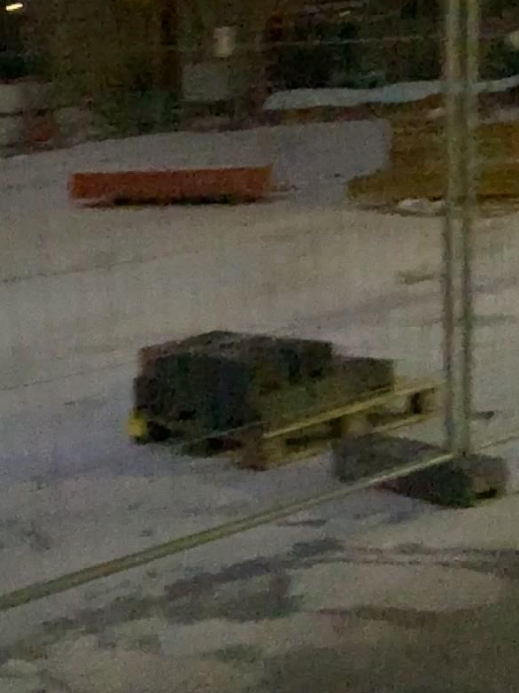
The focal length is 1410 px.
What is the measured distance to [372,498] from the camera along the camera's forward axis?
4.75 meters

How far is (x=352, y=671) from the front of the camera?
11.9 ft

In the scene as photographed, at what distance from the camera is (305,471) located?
15.0 ft

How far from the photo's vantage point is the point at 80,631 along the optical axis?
153 inches
